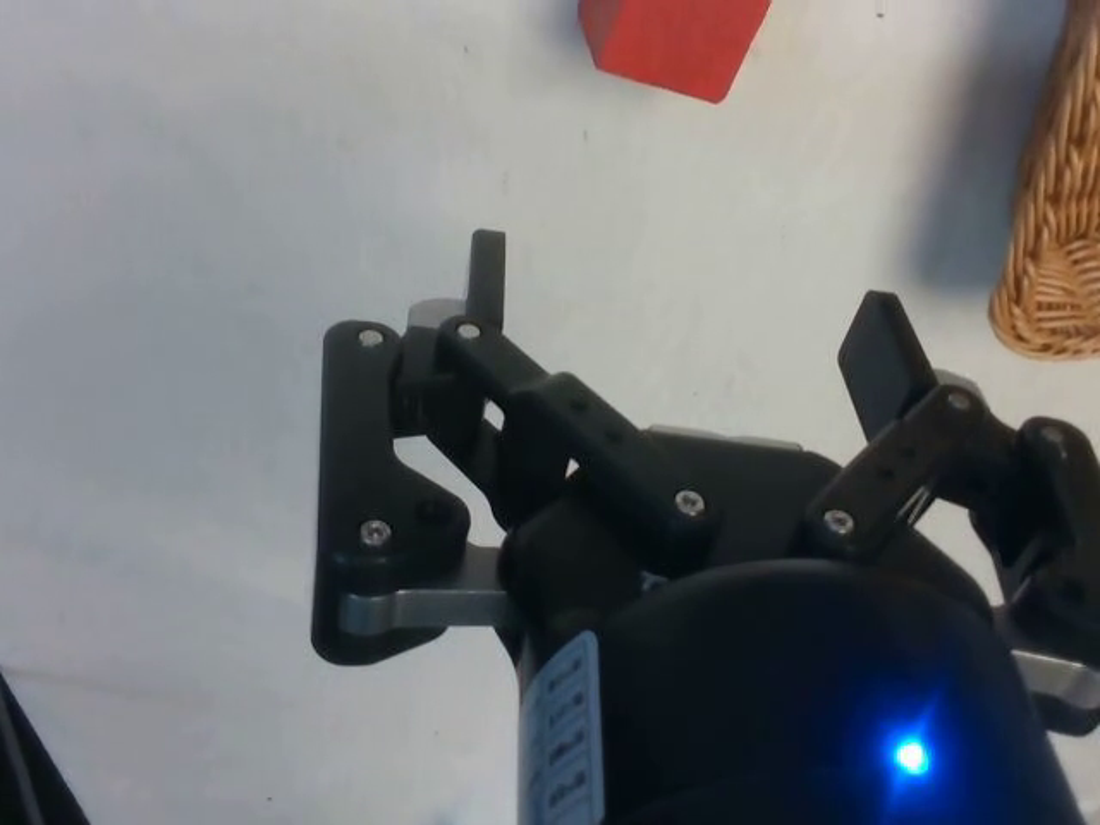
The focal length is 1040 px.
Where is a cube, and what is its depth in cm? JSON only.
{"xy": [674, 45], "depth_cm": 34.8}
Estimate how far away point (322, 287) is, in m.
0.455
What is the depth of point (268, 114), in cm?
40.1
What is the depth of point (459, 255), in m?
0.453
